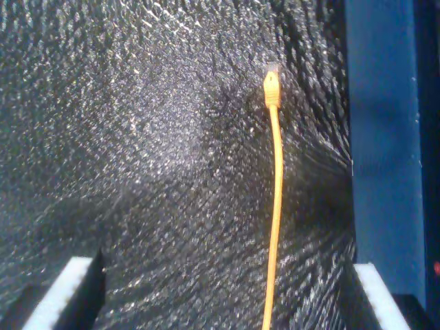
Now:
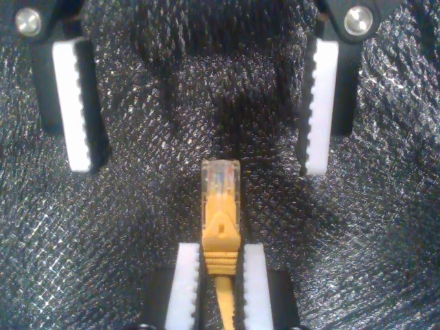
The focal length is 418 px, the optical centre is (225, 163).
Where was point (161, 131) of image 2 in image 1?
out of view
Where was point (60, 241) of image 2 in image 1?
out of view
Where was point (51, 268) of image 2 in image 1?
out of view
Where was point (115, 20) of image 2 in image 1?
out of view
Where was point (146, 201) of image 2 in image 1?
out of view
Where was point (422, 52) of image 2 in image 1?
out of view
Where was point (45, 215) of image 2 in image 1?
out of view
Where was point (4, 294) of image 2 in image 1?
out of view
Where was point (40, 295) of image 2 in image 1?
out of view
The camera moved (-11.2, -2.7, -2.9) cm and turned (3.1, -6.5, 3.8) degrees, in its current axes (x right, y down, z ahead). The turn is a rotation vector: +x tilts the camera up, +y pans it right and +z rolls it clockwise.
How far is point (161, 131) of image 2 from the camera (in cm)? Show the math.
Same point in image 1: out of view, so can't triangulate
Depth ≈ 39.3 cm
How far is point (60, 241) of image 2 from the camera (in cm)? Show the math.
Same point in image 1: out of view, so can't triangulate
Depth ≈ 40.0 cm
